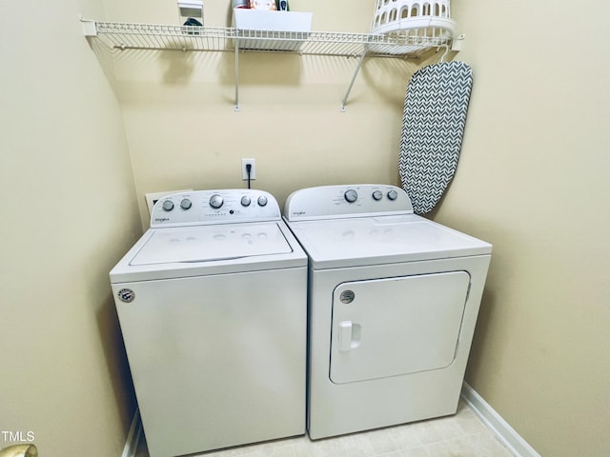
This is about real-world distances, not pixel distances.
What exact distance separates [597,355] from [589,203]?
0.50 meters

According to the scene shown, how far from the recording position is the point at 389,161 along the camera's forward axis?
1907mm

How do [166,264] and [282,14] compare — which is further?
[282,14]

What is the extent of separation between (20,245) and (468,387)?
1931 mm

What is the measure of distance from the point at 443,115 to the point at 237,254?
1.19m

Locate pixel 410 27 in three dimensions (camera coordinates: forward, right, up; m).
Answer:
(1.33, 0.46, 0.88)

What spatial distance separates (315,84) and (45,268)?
4.79 feet

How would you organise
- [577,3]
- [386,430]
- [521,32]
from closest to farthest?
[577,3] < [521,32] < [386,430]

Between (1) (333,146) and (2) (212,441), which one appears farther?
(1) (333,146)

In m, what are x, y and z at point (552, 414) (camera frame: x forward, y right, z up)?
(1.16, 0.95, -0.71)

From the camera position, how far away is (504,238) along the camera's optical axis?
1.31 m

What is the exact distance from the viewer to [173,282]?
1.03 metres

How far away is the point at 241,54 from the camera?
156 cm

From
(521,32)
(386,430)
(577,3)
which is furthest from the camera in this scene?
(386,430)

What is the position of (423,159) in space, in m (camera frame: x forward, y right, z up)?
(1.65, 0.64, 0.37)

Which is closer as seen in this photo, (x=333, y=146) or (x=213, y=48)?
(x=213, y=48)

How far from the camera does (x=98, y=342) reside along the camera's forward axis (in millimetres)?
1101

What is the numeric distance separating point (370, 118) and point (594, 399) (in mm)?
1565

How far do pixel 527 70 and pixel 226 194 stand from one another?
1371 mm

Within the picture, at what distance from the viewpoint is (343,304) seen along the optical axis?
1.16 metres

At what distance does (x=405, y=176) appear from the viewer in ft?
5.85

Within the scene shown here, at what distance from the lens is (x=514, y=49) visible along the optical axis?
1207 millimetres

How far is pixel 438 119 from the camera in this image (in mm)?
1511
